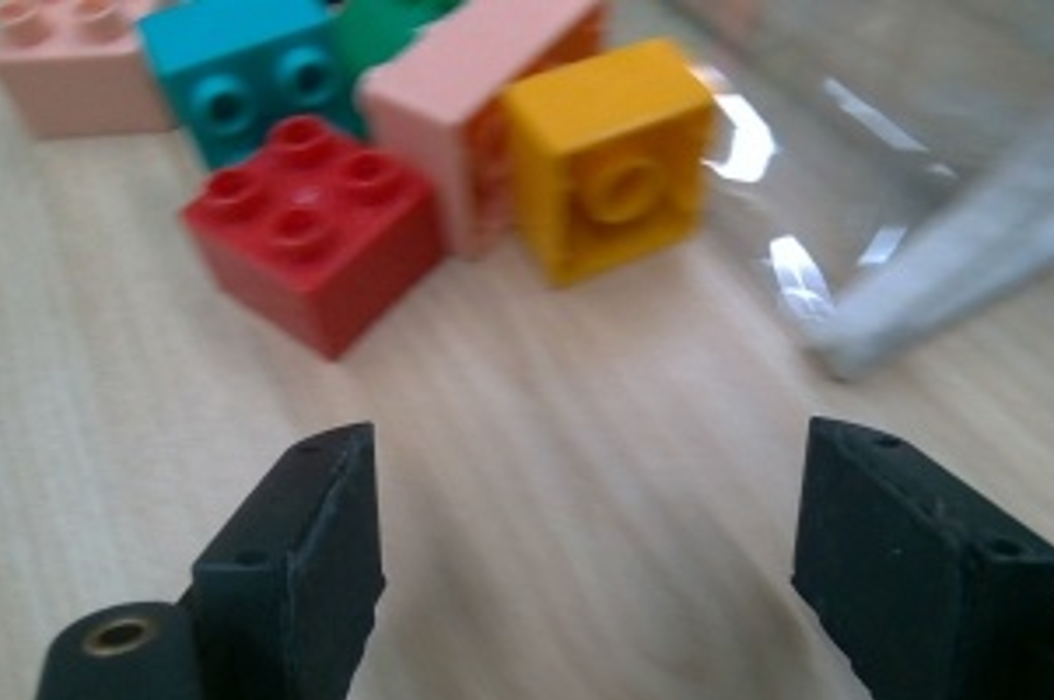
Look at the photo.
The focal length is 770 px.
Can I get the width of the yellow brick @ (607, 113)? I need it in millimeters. 35mm
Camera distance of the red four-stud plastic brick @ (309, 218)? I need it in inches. 4.9in
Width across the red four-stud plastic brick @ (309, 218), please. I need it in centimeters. 3.7cm
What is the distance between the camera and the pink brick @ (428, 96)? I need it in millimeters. 124mm
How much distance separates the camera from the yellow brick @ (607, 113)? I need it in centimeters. 12.0cm
